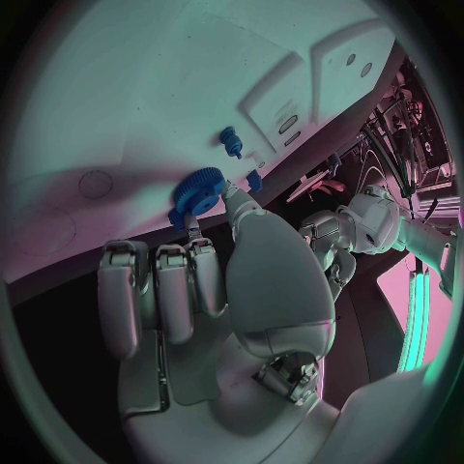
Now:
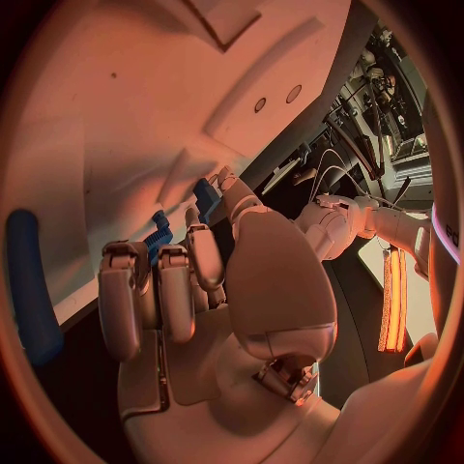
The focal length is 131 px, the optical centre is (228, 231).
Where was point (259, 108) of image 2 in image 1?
[348, 63]
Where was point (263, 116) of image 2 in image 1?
[346, 75]
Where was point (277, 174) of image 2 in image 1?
[305, 183]
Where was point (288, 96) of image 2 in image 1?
[363, 68]
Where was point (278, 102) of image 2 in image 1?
[356, 70]
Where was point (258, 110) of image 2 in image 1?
[346, 65]
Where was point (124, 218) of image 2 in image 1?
[200, 91]
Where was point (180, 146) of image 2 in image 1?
[293, 46]
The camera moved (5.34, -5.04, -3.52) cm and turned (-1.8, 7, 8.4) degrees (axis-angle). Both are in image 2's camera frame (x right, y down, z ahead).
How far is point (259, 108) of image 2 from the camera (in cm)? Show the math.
Match in image 1: (348, 63)
Lens distortion: too large to triangulate
Depth by eye ~ 8.6 cm
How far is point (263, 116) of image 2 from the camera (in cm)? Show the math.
Match in image 1: (346, 75)
Lens distortion: too large to triangulate
Depth by eye ~ 10.0 cm
